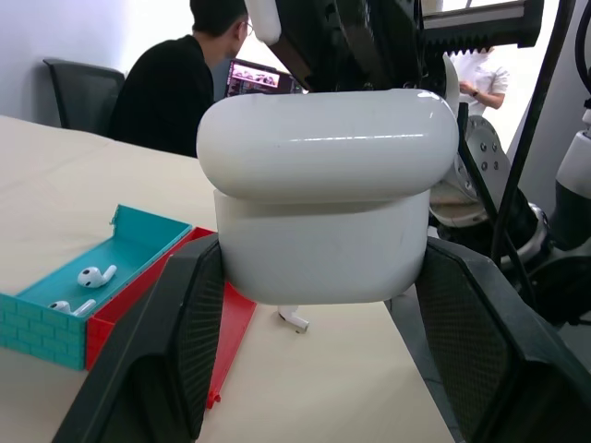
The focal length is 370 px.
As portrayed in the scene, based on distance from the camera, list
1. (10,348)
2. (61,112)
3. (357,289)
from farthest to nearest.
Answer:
(61,112) → (10,348) → (357,289)

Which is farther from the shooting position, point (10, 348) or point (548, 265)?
point (548, 265)

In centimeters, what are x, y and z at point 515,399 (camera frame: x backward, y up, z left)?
(-6.0, -2.9, -3.7)

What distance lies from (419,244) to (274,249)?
3.5 centimetres

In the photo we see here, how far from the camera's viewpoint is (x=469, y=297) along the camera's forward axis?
69 millimetres

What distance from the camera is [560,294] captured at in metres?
0.28

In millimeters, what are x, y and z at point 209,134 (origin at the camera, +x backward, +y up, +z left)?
(-75, 19, 18)

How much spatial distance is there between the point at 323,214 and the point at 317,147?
0.054 feet

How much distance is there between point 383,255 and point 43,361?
20.9cm

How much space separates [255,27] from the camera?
0.336 feet

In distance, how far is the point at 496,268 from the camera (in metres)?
0.07

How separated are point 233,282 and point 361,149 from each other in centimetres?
4.6

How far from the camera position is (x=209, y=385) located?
0.255 feet

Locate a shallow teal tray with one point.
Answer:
(139, 245)

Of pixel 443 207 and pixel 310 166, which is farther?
pixel 443 207

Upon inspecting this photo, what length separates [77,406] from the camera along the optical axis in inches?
2.17

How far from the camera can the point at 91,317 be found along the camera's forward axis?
193 mm

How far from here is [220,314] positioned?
89 millimetres

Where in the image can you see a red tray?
[117,315]
